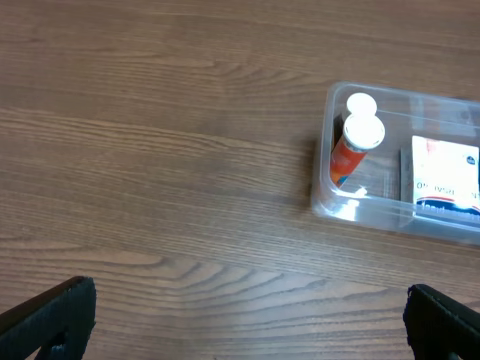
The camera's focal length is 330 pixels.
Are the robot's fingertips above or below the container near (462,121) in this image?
In the image, the robot's fingertips are below the container near (462,121).

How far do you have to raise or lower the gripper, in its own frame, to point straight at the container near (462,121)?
In the tool frame, the vertical correction needed to align with the container near (462,121) is 1.1 inches down.

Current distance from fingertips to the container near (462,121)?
The Euclidean distance from the gripper fingertips to the container near (462,121) is 14.6 inches.

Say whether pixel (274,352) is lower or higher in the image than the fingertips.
In the image, pixel (274,352) appears lower than the fingertips.

